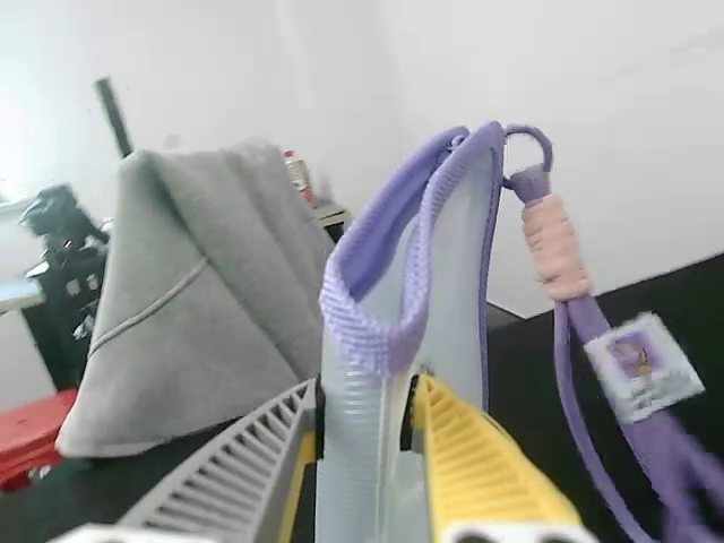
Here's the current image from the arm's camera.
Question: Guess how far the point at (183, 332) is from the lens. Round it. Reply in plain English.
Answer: The range from the camera to the point at (183, 332) is 44 centimetres.

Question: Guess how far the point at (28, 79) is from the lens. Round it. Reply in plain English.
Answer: The range from the camera to the point at (28, 79) is 180 centimetres.

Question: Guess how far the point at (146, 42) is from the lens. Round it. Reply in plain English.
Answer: The range from the camera to the point at (146, 42) is 179 centimetres.

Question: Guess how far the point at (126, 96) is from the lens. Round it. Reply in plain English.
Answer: The range from the camera to the point at (126, 96) is 183 centimetres.

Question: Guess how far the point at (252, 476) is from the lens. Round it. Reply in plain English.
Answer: The range from the camera to the point at (252, 476) is 11 centimetres.

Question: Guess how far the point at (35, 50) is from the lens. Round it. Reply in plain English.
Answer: The range from the camera to the point at (35, 50) is 178 centimetres.

